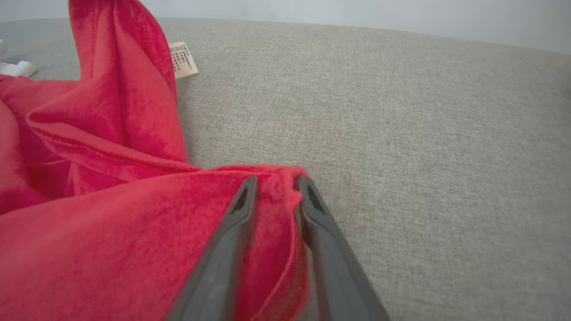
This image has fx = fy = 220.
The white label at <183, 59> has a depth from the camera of 18.0 cm.
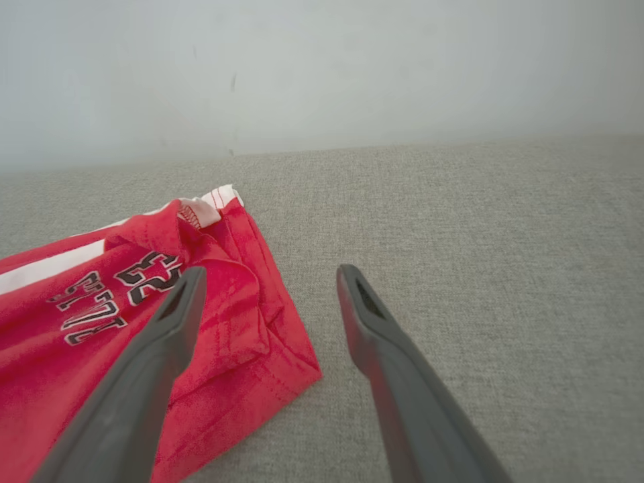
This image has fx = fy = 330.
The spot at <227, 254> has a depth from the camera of 15.8 cm.
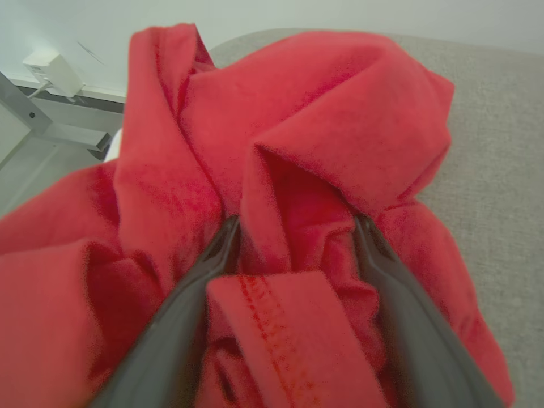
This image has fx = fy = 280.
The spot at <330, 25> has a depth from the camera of 33.7 cm.
